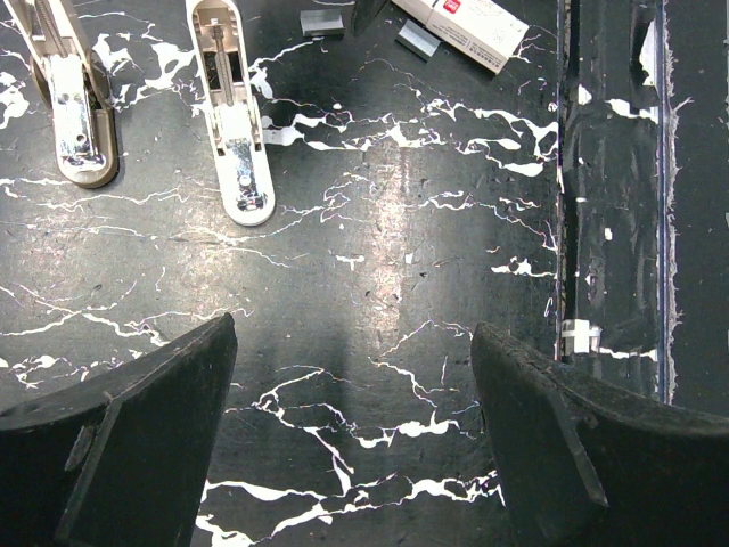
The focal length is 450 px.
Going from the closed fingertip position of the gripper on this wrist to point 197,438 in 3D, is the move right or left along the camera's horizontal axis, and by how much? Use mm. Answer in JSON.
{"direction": "left", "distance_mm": 40}

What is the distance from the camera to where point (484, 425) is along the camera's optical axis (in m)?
0.260

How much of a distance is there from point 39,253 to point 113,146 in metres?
0.067

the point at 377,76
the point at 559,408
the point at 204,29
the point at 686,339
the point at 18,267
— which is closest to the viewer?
the point at 559,408

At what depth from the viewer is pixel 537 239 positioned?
278 mm

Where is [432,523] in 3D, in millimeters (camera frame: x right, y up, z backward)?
(43, -139, -249)

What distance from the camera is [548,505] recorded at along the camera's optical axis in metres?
0.089

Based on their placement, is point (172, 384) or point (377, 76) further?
point (377, 76)

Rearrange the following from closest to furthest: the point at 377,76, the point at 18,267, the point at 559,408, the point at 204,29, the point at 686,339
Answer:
the point at 559,408 < the point at 204,29 < the point at 18,267 < the point at 377,76 < the point at 686,339

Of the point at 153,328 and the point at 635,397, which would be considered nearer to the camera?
the point at 635,397

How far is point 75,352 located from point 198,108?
144mm

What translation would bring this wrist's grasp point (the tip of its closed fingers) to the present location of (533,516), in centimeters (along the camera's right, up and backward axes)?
(4.0, -3.3, 5.3)

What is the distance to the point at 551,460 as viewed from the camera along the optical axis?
0.087 meters

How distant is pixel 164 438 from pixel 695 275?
0.337 m

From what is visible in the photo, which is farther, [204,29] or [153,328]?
[153,328]

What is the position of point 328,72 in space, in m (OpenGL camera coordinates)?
(-0.016, 0.121, -0.264)

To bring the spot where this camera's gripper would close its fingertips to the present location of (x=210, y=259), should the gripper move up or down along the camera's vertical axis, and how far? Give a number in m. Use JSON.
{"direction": "up", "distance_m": 0.028}

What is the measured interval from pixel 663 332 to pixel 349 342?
209mm

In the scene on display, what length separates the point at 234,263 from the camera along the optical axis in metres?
0.243

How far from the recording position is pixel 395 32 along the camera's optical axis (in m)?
0.274

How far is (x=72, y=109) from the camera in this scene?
218 mm

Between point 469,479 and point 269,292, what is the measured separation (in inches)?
6.15

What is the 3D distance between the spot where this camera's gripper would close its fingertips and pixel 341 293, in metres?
0.103

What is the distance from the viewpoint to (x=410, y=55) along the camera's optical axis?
10.81 inches

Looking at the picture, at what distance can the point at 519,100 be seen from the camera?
0.938 ft

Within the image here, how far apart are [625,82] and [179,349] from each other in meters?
0.337

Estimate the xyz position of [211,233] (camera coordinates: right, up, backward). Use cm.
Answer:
(-7.8, 2.3, -24.2)
